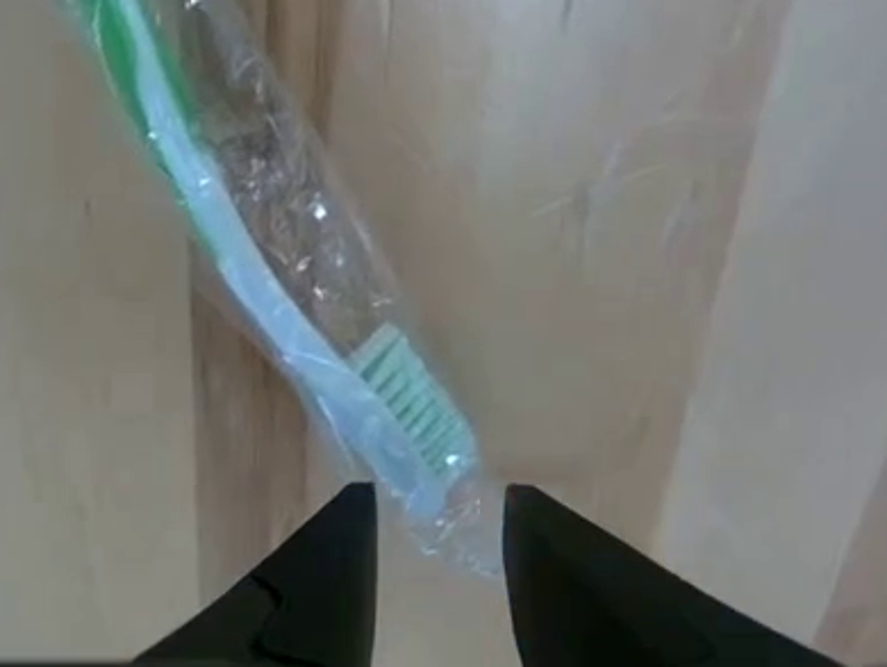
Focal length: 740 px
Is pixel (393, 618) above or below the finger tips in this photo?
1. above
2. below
2.
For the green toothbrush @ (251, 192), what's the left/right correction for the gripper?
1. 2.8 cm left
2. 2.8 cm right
1.
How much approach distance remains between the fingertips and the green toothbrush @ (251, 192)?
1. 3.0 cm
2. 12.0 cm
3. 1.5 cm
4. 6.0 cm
3.
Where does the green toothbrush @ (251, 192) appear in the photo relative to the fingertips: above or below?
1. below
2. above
2.
